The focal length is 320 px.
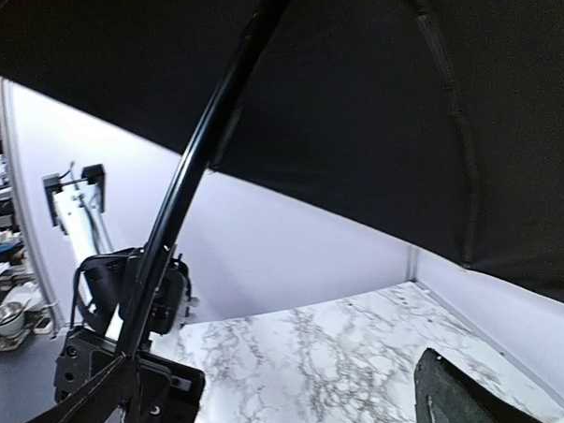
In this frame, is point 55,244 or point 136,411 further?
point 55,244

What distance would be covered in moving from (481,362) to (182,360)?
24.35 inches

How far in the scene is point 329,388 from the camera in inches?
20.52

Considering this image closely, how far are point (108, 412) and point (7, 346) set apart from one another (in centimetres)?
86.2

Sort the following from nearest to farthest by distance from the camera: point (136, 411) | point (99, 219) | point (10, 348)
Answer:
1. point (136, 411)
2. point (99, 219)
3. point (10, 348)

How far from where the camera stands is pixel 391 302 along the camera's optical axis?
777 millimetres

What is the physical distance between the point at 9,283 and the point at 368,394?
4.141 feet

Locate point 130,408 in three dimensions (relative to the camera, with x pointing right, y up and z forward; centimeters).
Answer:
(-4.8, -6.3, 8.2)

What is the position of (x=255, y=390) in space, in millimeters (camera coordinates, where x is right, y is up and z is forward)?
(-47, -327, 527)

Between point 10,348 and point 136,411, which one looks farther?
point 10,348

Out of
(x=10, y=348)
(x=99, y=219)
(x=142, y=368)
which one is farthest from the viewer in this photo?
(x=10, y=348)

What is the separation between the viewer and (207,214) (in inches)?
29.28

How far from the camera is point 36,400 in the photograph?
44.1 cm

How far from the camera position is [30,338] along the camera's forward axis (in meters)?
0.62

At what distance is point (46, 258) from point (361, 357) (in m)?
0.77

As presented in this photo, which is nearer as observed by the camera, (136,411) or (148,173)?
(136,411)

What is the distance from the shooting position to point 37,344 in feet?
1.99

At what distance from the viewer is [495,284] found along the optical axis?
585mm

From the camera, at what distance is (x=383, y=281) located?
90.7cm

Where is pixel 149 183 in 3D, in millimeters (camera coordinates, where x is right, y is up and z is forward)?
(-298, 62, 680)

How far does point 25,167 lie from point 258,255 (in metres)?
0.62

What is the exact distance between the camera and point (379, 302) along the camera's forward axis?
78.6 cm

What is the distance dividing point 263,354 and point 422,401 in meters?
0.60
